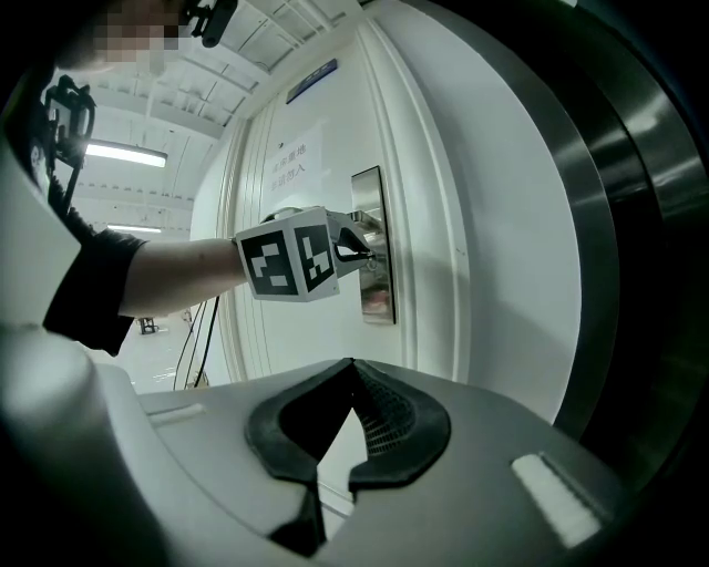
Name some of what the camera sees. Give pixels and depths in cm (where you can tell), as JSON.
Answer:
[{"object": "lock plate", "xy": [376, 303], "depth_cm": 33.0}, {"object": "dark steel band", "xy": [605, 222]}]

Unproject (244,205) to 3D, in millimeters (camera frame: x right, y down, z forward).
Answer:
(-522, -346, 682)

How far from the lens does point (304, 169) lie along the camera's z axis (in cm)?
45.9

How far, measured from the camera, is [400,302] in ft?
0.91

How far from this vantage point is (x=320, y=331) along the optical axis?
0.42 m

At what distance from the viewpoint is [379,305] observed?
1.072 feet

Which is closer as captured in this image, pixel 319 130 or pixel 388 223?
pixel 388 223

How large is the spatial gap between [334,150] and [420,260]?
0.39m

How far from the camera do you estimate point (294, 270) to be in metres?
0.12

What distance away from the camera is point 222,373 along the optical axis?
2.495 ft

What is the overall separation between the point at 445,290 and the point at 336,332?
0.880 feet

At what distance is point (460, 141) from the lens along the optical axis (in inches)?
8.14

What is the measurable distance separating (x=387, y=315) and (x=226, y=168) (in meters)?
1.18

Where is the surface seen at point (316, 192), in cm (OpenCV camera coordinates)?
(-10.3, -23.7, 42.9)

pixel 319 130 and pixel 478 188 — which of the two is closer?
pixel 478 188

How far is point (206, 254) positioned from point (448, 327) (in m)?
0.32

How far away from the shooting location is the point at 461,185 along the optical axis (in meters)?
0.21

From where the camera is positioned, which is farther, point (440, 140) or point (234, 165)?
point (234, 165)
